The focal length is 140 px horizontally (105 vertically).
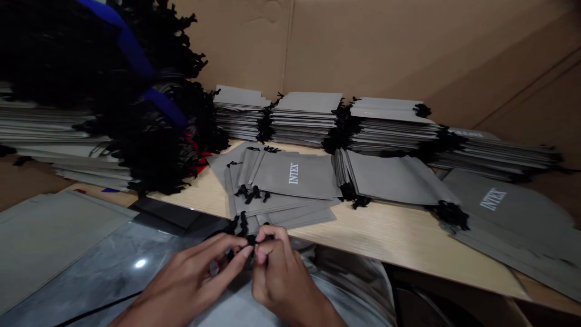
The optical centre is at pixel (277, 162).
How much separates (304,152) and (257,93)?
0.388 m

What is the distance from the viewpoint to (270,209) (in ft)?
0.880

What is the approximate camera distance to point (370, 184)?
1.004ft

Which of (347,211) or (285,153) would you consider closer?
(347,211)

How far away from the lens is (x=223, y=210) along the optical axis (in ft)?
0.904

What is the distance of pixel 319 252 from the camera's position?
404mm

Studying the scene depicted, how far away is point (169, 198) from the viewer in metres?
0.294

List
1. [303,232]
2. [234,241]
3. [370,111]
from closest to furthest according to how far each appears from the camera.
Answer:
[234,241] → [303,232] → [370,111]

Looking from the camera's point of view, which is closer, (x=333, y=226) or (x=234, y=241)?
(x=234, y=241)

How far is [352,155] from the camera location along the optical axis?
1.236 feet

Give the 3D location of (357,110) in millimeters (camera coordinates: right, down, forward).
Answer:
(243, -209, 434)

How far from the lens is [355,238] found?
0.244 meters

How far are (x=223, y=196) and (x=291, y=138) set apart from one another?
298 millimetres

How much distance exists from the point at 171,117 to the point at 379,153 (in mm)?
545

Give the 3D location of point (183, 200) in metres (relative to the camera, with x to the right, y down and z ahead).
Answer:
(-0.192, 0.104, 0.292)

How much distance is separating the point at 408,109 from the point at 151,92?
60.8 cm

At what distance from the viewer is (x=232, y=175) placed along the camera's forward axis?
1.081 ft

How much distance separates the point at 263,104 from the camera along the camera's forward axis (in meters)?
0.580

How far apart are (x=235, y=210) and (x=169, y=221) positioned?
2.420 feet

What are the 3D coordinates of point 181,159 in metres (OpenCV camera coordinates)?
(-0.216, -0.009, 0.320)

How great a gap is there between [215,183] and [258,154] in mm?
145

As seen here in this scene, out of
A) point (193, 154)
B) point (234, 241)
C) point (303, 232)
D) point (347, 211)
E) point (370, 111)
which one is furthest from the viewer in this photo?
point (370, 111)

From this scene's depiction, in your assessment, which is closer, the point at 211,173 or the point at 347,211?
the point at 347,211
